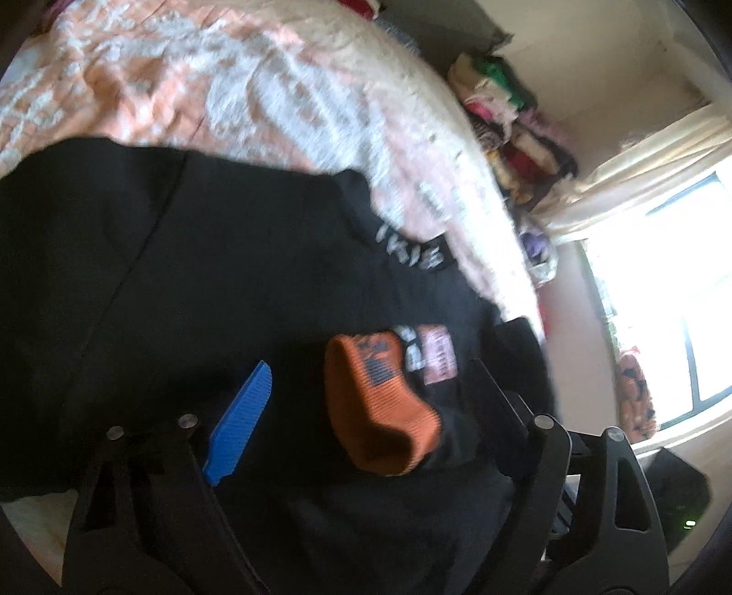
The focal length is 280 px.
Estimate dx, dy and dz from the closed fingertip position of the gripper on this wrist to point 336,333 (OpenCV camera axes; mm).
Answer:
(-16, -12, 25)

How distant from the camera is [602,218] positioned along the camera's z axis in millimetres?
1174

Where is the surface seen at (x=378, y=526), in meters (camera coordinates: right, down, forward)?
(0.008, 0.133, 0.118)

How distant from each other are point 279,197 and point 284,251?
35 millimetres

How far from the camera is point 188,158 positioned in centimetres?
11.3

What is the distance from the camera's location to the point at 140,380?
0.078 meters

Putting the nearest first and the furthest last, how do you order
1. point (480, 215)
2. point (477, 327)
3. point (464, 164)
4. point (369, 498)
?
point (369, 498)
point (477, 327)
point (480, 215)
point (464, 164)

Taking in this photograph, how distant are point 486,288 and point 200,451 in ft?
1.246

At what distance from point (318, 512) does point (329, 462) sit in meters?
0.029

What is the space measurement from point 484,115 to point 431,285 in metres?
1.445

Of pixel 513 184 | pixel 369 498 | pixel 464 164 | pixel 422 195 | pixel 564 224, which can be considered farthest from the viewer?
pixel 513 184

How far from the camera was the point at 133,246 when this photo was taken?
87mm

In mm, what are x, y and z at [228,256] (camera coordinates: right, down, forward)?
(-64, -17, 121)

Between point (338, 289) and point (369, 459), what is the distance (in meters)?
0.097

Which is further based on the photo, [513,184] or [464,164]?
[513,184]

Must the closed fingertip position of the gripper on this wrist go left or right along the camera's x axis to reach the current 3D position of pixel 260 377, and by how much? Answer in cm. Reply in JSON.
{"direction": "left", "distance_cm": 3.9}

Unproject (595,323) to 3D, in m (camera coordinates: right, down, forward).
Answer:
(1.375, 0.190, 1.262)

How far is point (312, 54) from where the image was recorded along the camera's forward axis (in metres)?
0.309

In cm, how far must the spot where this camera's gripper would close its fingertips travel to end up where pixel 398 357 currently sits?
4.5

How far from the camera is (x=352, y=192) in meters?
0.194

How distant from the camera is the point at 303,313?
5.66 inches

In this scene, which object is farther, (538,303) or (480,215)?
(538,303)

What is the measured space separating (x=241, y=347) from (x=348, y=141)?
0.237 metres

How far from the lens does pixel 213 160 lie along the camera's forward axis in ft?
0.411

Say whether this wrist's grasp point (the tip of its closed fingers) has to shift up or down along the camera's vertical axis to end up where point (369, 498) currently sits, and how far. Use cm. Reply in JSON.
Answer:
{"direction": "down", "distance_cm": 8.2}

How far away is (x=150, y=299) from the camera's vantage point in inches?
3.46
